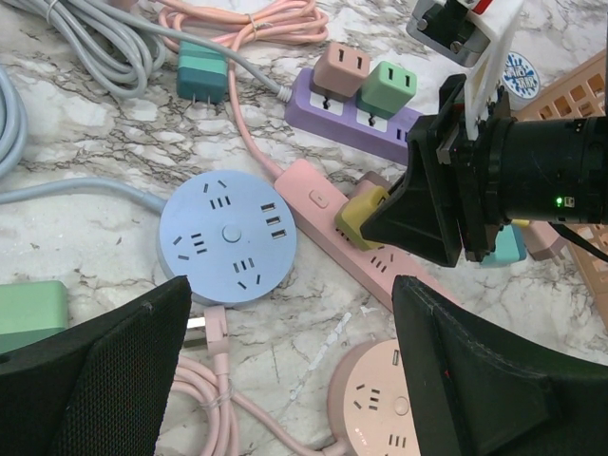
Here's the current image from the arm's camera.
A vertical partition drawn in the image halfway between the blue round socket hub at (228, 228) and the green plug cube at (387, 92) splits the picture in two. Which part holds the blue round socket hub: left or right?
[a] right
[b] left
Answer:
[b]
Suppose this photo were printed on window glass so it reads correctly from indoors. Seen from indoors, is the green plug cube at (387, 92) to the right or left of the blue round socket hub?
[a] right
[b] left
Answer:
[a]
